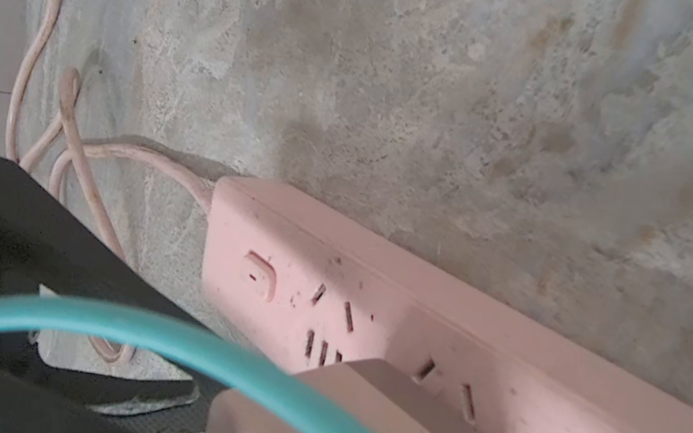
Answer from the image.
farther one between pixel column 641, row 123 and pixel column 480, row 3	pixel column 480, row 3
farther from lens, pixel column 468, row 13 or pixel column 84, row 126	pixel column 84, row 126
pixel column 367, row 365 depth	0.146 meters
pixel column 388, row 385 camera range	0.140 meters
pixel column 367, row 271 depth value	0.159 meters
